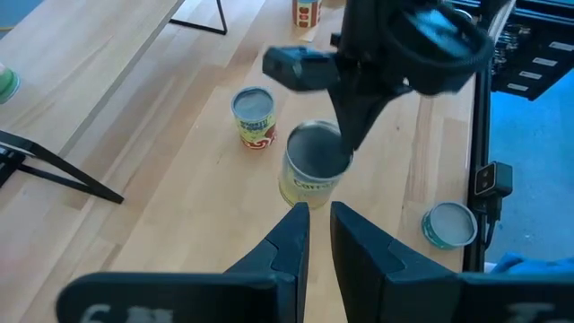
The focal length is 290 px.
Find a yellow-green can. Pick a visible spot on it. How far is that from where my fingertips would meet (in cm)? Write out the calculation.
Where the fingertips would meet: at (316, 215), depth ≈ 11.0 cm
Yellow-green can: at (252, 102), depth ≈ 44.0 cm
Ahead = object depth − fingertip depth = 44.0 − 11.0 = 33.0 cm
Right of the fingertips ≈ -6.6 cm
Down from the fingertips ≈ -11.3 cm
Distance = √(ahead² + right² + down²) = √(33.0² + (-6.6)² + (-11.3)²) = 35.5 cm
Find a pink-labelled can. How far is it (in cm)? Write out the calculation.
Pixel: (303, 14)
Edge pixels: (292, 13), (319, 13)
Apparent size = 319 − 292 = 27 px
Real size ≈ 5.6 cm
Distance = focal length × real size / apparent size = 290 × 5.6 / 27 = 60.1 cm
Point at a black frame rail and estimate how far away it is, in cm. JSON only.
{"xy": [21, 148], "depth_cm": 29.3}
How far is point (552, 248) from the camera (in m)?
1.227
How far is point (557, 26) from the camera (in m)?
0.605
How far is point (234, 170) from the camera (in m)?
0.477
